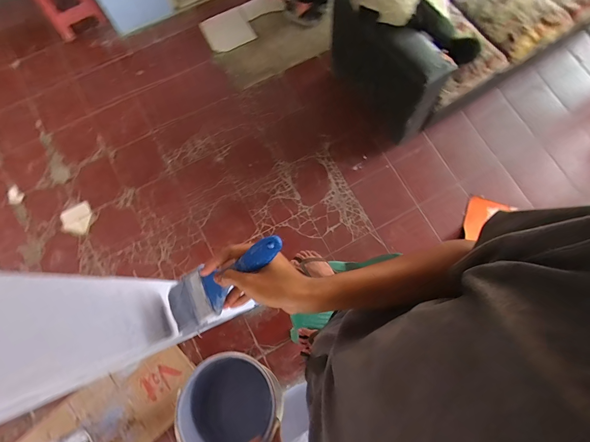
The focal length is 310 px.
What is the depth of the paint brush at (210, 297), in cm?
41.3
